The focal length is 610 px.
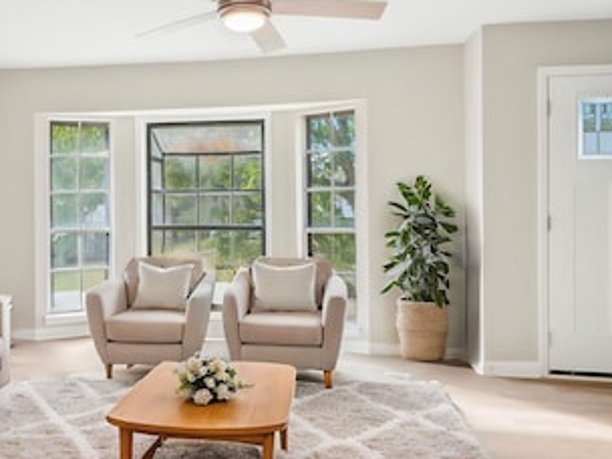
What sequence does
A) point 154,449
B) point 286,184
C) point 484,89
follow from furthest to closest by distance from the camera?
1. point 286,184
2. point 484,89
3. point 154,449

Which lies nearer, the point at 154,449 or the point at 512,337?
the point at 154,449

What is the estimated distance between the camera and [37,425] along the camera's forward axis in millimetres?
3433

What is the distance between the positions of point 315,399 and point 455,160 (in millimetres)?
2414

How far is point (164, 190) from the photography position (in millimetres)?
5947

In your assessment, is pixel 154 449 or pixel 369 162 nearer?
pixel 154 449

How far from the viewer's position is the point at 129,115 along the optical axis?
18.9 feet

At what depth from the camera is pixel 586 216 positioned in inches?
185

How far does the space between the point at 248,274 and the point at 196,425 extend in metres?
2.51

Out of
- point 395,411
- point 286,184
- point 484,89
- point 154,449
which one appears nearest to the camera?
point 154,449

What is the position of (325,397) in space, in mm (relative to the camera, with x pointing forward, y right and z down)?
(4119, 108, 1115)

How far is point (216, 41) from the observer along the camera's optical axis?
481 centimetres

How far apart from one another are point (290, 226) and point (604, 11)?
2971mm

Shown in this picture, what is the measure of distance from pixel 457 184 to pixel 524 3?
1564 mm

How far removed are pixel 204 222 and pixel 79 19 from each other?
237cm

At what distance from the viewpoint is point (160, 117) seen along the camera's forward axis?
19.1 feet

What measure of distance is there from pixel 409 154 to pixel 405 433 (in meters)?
2.56

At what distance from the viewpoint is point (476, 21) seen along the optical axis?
15.1ft

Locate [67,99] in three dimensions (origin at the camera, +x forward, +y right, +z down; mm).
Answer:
(5554, -2282, -1239)

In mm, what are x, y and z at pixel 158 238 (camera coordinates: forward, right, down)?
(5937, -1489, 88)

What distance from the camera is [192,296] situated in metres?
4.56

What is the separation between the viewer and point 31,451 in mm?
3067
